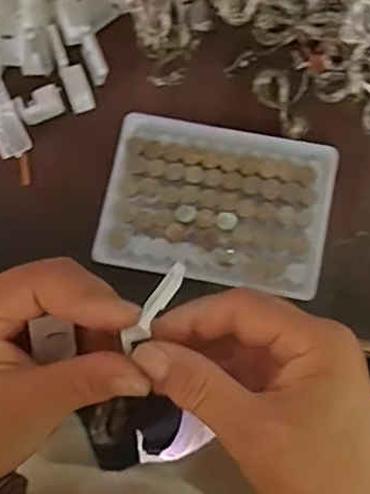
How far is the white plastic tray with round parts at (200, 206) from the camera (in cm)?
36.0
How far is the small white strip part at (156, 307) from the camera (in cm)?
24.8
